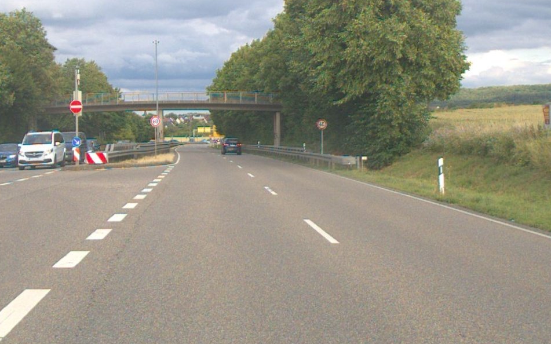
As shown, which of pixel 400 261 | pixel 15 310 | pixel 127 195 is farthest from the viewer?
pixel 127 195

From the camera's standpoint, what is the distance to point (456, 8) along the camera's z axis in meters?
51.4

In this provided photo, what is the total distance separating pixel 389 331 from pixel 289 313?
992mm

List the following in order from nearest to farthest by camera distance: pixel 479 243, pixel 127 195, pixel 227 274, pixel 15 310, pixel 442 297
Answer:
pixel 15 310, pixel 442 297, pixel 227 274, pixel 479 243, pixel 127 195

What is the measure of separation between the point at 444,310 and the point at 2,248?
6.77 metres

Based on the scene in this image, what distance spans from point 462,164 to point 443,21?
48.2ft

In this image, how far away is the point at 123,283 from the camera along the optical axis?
9.80 m

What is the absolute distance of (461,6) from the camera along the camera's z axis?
169ft

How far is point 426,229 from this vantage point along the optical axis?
16282 mm

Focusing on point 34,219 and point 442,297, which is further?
point 34,219

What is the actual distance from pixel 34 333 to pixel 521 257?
24.1 feet

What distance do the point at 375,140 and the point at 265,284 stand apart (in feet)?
134

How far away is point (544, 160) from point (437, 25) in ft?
69.1

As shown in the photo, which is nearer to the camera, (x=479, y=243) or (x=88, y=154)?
(x=479, y=243)

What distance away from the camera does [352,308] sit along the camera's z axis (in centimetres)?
856

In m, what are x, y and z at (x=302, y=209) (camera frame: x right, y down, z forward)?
(0.58, 0.78, 20.39)

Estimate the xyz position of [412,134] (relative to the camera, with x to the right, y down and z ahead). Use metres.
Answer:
(7.09, -1.88, 49.05)

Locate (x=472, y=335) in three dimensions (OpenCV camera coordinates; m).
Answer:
(1.55, 1.22, 7.50)

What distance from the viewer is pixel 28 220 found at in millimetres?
17375

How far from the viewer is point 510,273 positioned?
11.0m

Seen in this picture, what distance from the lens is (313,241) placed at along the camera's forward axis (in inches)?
552

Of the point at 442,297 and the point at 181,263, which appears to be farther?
the point at 181,263

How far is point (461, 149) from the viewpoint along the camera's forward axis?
3986 centimetres
